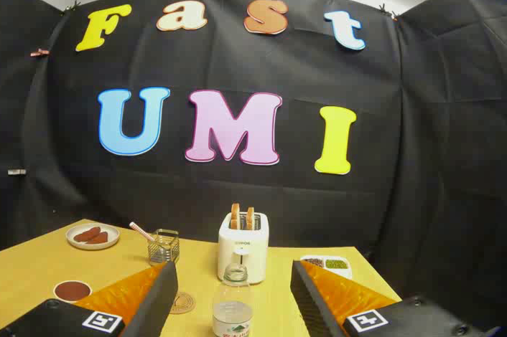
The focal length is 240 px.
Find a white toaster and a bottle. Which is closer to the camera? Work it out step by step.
White toaster: at (242, 243), depth: about 51.1 cm
Bottle: at (233, 311), depth: about 24.5 cm
Depths: 24.5 < 51.1
Answer: bottle
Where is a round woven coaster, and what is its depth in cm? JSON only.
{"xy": [184, 302], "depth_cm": 42.8}
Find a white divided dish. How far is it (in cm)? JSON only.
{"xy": [325, 257], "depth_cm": 64.5}
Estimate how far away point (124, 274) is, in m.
0.517
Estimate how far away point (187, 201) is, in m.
0.864
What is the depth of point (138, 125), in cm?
86.1
